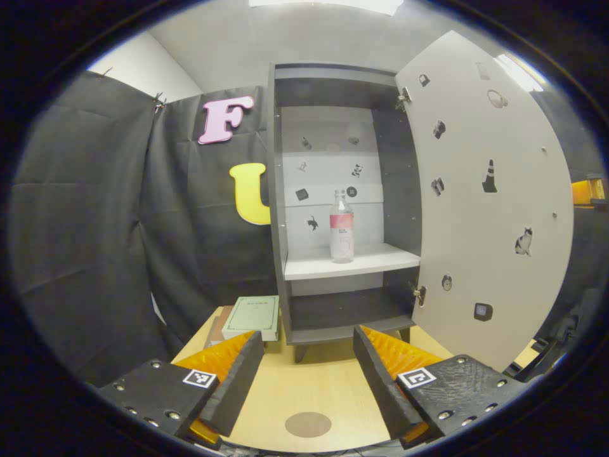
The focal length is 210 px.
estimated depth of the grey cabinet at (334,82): 46 cm.
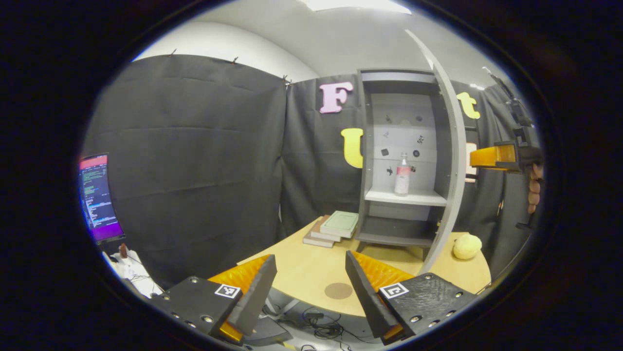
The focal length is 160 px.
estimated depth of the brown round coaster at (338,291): 45 cm.
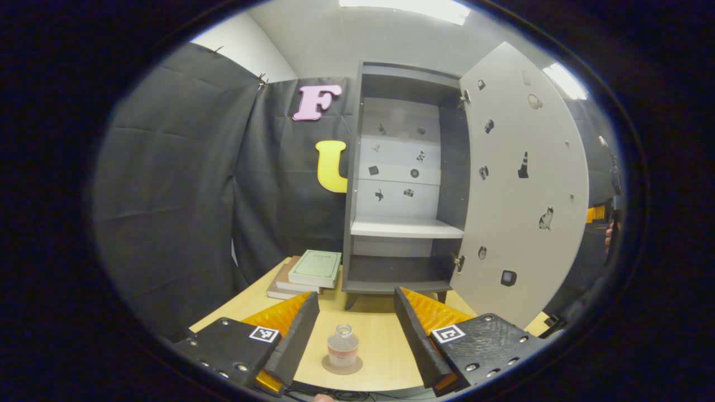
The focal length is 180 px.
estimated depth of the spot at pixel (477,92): 35 cm.
